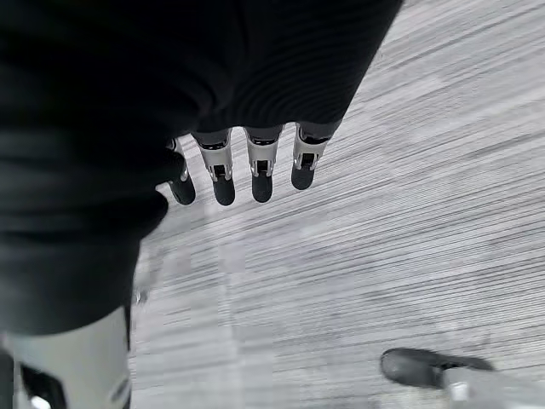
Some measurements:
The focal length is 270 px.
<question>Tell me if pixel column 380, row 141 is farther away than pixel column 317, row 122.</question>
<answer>yes</answer>
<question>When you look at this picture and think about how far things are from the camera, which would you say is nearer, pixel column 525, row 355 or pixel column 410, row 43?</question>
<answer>pixel column 525, row 355</answer>
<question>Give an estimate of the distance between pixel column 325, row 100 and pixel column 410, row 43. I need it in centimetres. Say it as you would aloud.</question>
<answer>seventy-eight centimetres</answer>
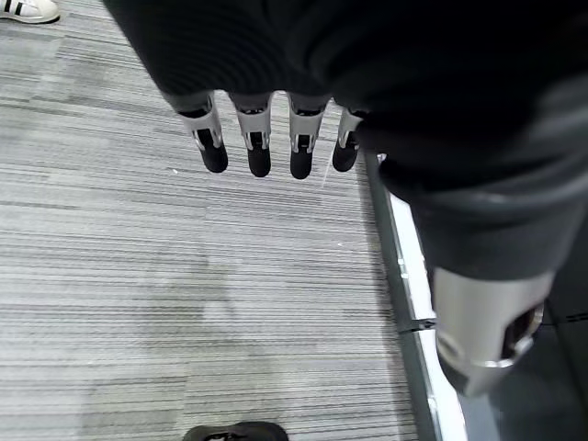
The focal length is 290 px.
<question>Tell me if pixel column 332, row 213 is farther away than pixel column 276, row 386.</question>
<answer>yes</answer>
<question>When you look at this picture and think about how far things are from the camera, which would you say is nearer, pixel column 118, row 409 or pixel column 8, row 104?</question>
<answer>pixel column 118, row 409</answer>
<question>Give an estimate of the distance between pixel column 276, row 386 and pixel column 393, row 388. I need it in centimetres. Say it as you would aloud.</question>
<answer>twenty-six centimetres</answer>
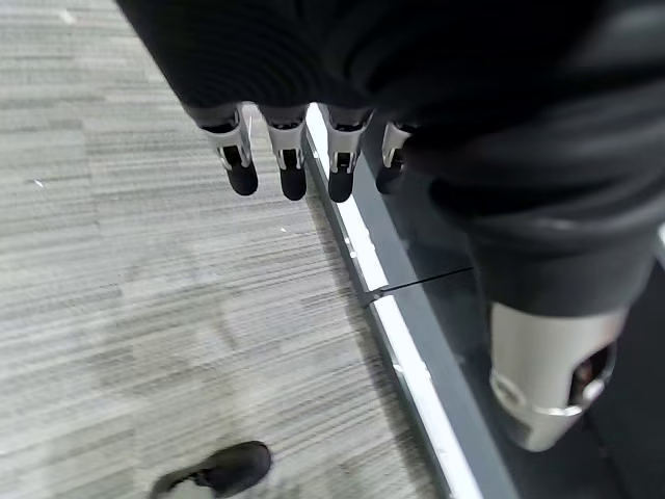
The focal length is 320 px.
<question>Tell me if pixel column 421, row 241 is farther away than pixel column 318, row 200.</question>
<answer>no</answer>
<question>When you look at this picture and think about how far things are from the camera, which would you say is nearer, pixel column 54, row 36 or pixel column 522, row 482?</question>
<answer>pixel column 522, row 482</answer>
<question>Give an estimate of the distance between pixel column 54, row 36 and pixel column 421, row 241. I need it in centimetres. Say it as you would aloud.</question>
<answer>ninety-eight centimetres</answer>
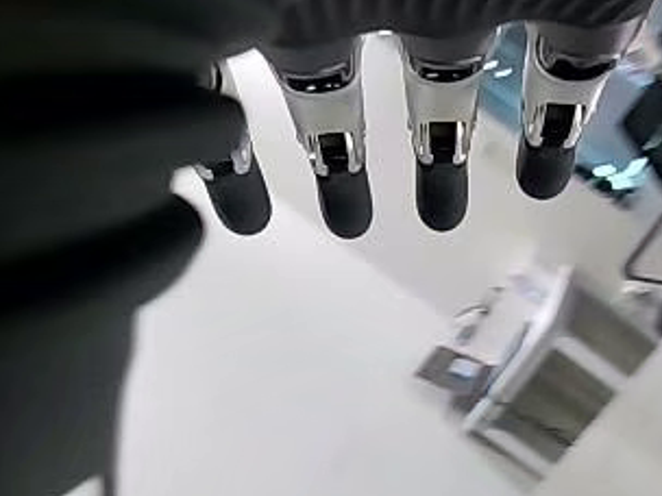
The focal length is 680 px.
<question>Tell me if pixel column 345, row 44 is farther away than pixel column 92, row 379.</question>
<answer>yes</answer>
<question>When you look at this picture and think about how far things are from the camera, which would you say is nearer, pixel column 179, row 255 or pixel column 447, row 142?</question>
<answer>pixel column 179, row 255</answer>
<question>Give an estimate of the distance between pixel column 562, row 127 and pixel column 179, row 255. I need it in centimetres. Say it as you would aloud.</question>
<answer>eleven centimetres</answer>
